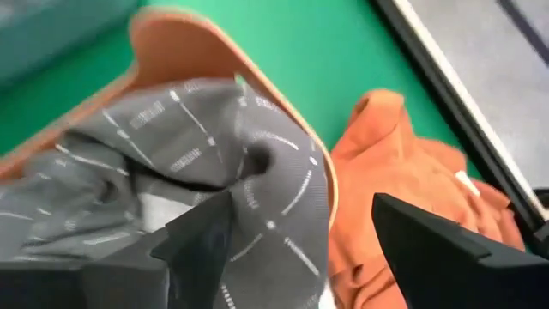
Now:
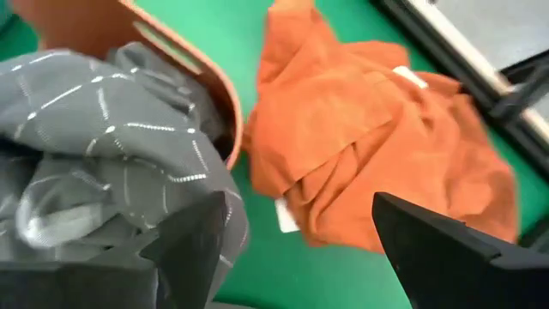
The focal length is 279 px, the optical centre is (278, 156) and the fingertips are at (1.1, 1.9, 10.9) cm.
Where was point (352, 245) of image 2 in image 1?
out of view
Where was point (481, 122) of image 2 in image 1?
[520, 239]
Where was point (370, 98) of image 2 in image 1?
[436, 196]
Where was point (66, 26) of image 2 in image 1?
[169, 59]
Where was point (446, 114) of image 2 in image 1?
[495, 225]
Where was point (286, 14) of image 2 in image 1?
[381, 105]
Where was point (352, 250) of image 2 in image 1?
out of view
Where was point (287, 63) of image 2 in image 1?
[367, 148]
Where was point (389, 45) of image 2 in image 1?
[450, 147]
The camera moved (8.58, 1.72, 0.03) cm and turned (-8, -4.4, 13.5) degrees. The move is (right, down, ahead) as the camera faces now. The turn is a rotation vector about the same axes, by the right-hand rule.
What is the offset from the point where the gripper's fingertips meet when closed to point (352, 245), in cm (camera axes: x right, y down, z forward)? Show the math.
Match in image 1: out of view, so can't triangulate
Depth by eye ≈ 25.9 cm
Right of the camera = (x - centre x) · depth / focal length = (352 - 278) · 25.9 / 279 = 6.9 cm
Down from the camera = (y - centre y) · depth / focal length = (245 - 156) · 25.9 / 279 = 8.3 cm
From the fingertips = (right, down, depth) - fingertips = (6.9, 8.3, 25.9) - (1.1, 1.9, 10.9) = (5.8, 6.4, 15.0) cm
Between the fingers? no
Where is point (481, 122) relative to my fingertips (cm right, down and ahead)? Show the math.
Match in image 1: (520, 239)
Lens distortion: small
Corrected for the turn = (520, 239) rotated by (8, 4.4, -13.5) degrees = (564, 139)
Disparity in x = 564 - 481 = 83 px
Pixels from centre = 564 - 278 = 286 px
Depth = (focal length · move right - pixels from centre · move ahead) / disparity = (279 · 8.58 - 286 · 0.03) / 83 = (2393.82 - 8.58) / 83 = 2385.24 / 83 = 28.7 cm
Right of the camera ≈ 21.2 cm
Down from the camera ≈ -3.6 cm
From the fingertips = (right, down, depth) - fingertips = (21.2, -3.6, 28.7) - (1.1, 1.9, 10.9) = (20.1, -5.5, 17.8) cm
Between the fingers? no
